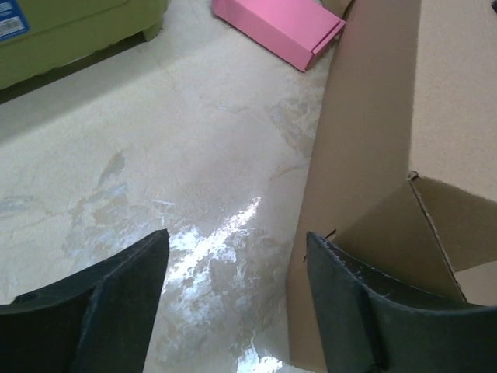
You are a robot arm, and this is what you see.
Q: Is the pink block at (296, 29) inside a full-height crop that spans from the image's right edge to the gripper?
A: yes
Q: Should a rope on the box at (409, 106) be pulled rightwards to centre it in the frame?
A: no
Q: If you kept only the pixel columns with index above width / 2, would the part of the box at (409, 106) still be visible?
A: yes
